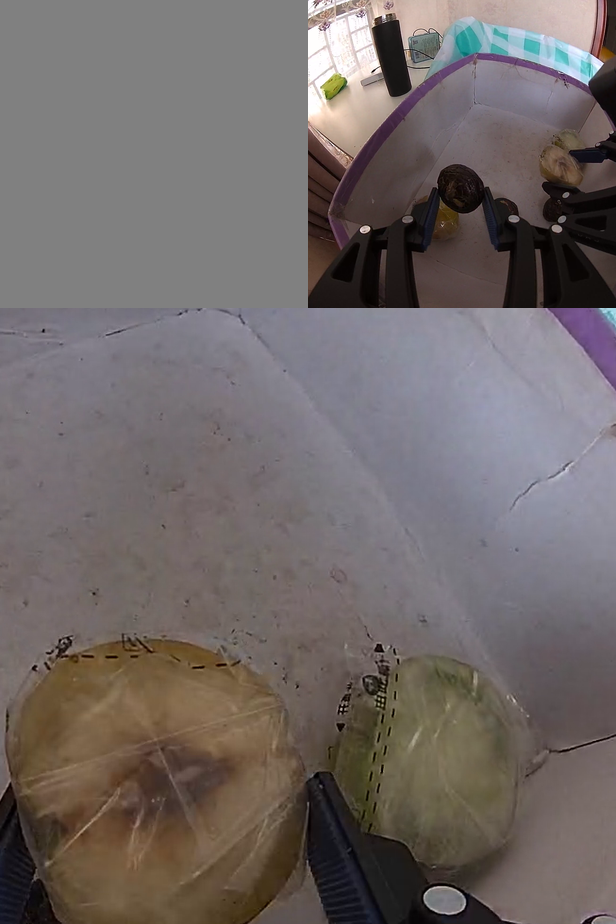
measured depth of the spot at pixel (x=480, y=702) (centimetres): 17.1
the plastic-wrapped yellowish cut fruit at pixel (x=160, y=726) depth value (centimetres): 10.2
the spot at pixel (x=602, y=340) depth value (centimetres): 14.8
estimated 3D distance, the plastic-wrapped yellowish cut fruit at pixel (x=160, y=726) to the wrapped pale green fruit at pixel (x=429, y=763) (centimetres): 8.4
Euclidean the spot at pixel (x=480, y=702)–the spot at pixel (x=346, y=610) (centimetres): 6.1
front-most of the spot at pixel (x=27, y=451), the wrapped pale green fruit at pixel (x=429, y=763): wrapped pale green fruit at pixel (x=429, y=763)
